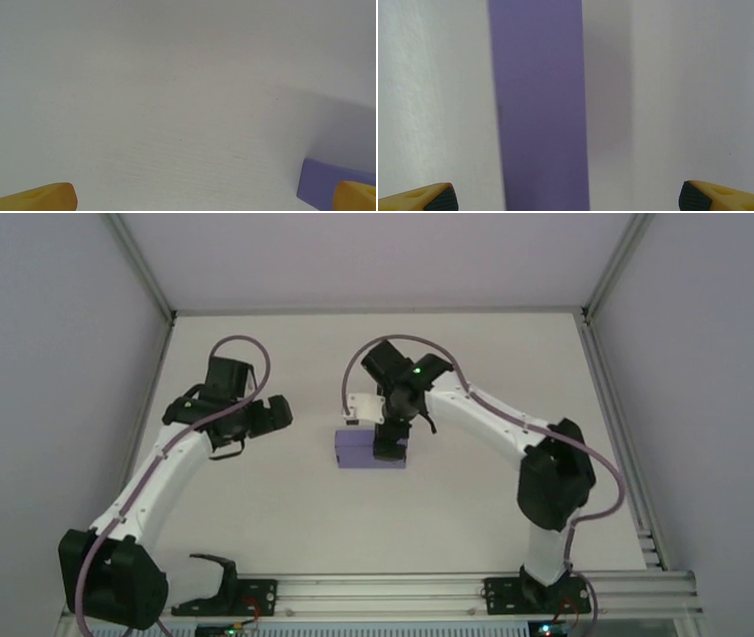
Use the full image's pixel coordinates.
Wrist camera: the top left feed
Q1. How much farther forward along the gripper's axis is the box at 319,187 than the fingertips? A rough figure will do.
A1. Estimated 11 centimeters.

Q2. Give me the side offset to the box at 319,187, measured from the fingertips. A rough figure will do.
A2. Roughly 11 centimeters to the right.

